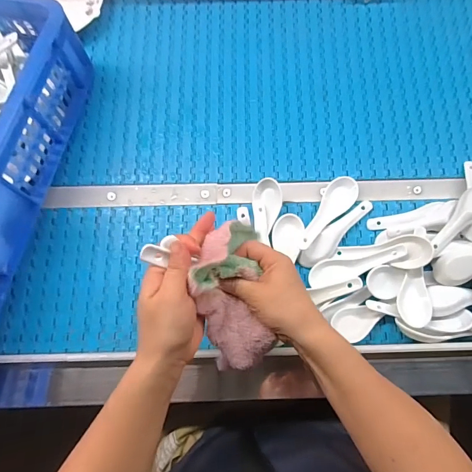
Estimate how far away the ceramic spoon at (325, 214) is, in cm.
47.5
